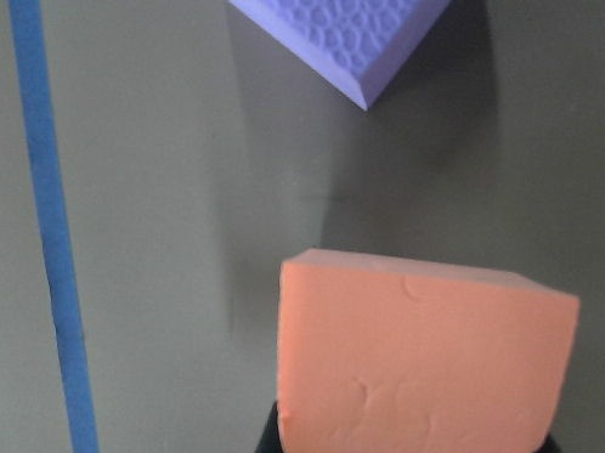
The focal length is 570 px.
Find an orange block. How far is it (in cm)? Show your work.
Pixel: (420, 373)
Edge pixels: (279, 389), (549, 422)
Apparent span = √((549 − 279)² + (422 − 389)²) = 272 px
Actual span ≈ 6.0 cm
Distance from the camera = focal length × actual span / apparent span = 570 × 6.0 / 272 = 12.6 cm
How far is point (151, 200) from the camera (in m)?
0.198
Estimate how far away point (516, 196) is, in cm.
19.7
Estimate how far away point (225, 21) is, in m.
0.187
